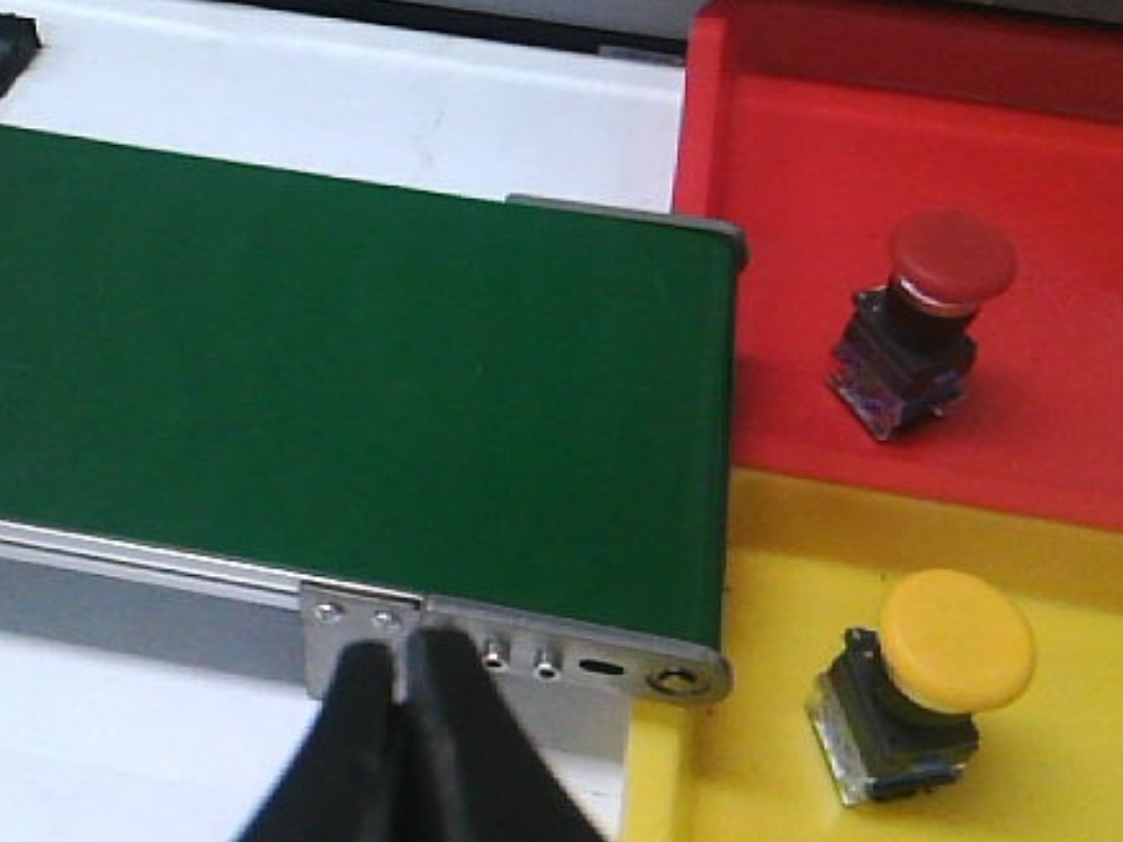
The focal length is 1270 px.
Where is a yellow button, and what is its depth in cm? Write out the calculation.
Location: (959, 650)
Opposite edges: (882, 641), (1034, 641)
Size in pixels = 1034 - 882 = 152 px
True size ~ 3.7 cm
Distance = focal length * true size / size in pixels = 1270 * 3.7 / 152 = 30.9 cm
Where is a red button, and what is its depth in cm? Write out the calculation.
Location: (954, 253)
Opposite edges: (892, 258), (1016, 258)
Size in pixels = 1016 - 892 = 124 px
True size ~ 3.7 cm
Distance = focal length * true size / size in pixels = 1270 * 3.7 / 124 = 37.9 cm
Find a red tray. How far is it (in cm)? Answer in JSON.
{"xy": [846, 112], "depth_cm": 54.8}
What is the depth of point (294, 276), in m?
0.396
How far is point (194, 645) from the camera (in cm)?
39.6
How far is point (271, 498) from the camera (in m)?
0.348
